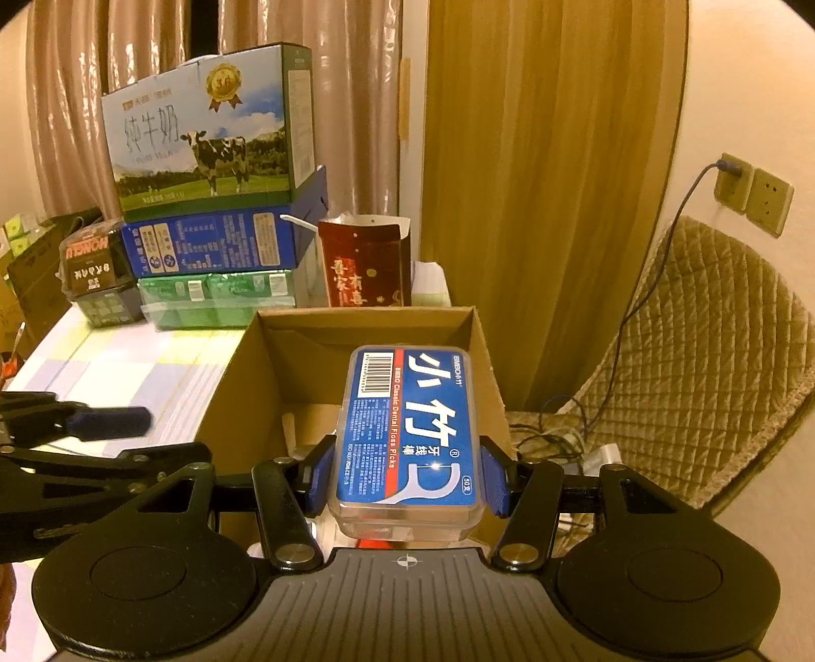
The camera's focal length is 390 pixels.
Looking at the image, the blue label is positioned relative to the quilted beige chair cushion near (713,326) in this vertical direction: down.
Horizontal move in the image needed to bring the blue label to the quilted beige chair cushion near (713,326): right.
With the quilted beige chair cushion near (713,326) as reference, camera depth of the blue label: closer.
